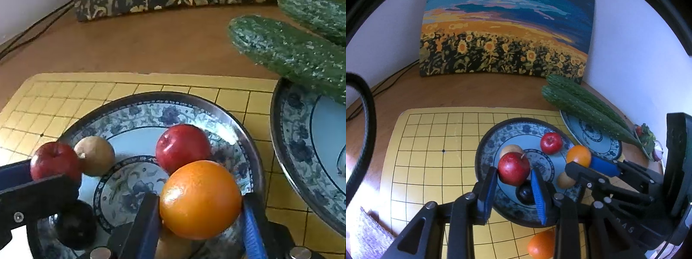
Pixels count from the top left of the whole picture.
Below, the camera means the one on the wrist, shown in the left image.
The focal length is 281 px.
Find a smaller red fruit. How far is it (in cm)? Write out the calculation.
Position in the image: (182, 147)
Edge pixels: (155, 156), (207, 137)
Span in pixels = √((207 − 155)² + (156 − 137)²) = 55 px
Real span ≈ 3.0 cm
Depth = focal length × real span / span in pixels = 281 × 3.0 / 55 = 15.3 cm
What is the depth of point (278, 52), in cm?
15.9
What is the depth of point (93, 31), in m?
0.331
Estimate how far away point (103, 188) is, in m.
0.166
